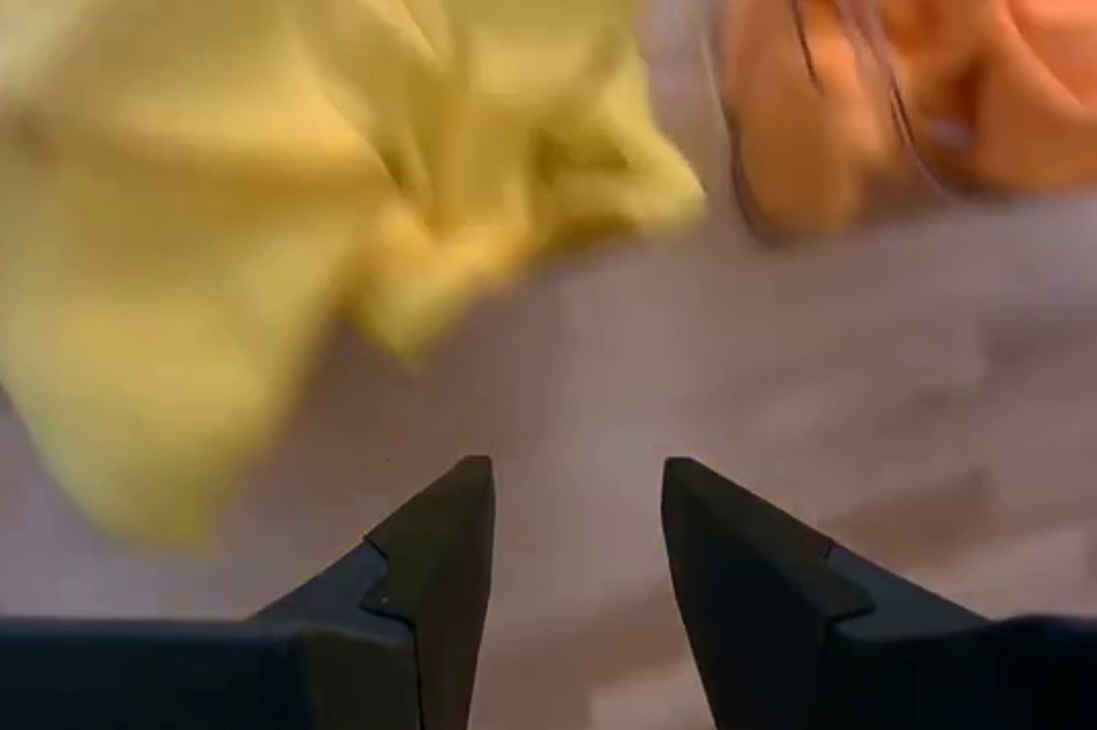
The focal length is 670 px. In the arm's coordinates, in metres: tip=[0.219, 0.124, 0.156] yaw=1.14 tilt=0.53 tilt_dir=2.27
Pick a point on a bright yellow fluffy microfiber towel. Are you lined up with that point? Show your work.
Bright yellow fluffy microfiber towel: pixel (184, 177)
Going straight down, the gripper lands at: (449, 475)
Offset right in the image ≈ -0.079 m
Offset up in the image ≈ 0.072 m
Image right, in the arm's axes = (cos(yaw), sin(yaw)) = (cos(1.14), sin(1.14)) = (0.418, 0.909)
Image up, in the arm's axes = (-sin(yaw), cos(yaw)) = (-0.909, 0.418)
Move = offset right × image right + offset up × image up = -0.079 × (0.418, 0.909) + 0.072 × (-0.909, 0.418) = (-0.098, -0.042) m
Goal = tip + move = (0.219, 0.124) + (-0.098, -0.042) = (0.121, 0.082) m
Length of the move = √((-0.098)² + (-0.042)²) = 0.107 m
Lined up (within 0.02 m)? 0.107 ≥ 0.02, so no
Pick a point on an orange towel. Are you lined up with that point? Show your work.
Orange towel: pixel (1044, 75)
Going straight down, the gripper lands at: (449, 475)
Offset right in the image ≈ 0.203 m
Offset up in the image ≈ 0.146 m
Image right, in the arm's axes = (cos(yaw), sin(yaw)) = (cos(1.14), sin(1.14)) = (0.418, 0.909)
Image up, in the arm's axes = (-sin(yaw), cos(yaw)) = (-0.909, 0.418)
Move = offset right × image right + offset up × image up = 0.203 × (0.418, 0.909) + 0.146 × (-0.909, 0.418) = (-0.048, 0.246) m
Goal = tip + move = (0.219, 0.124) + (-0.048, 0.246) = (0.171, 0.370) m
Length of the move = √((-0.048)² + 0.246²) = 0.251 m
Lined up (within 0.02 m)? 0.251 ≥ 0.02, so no
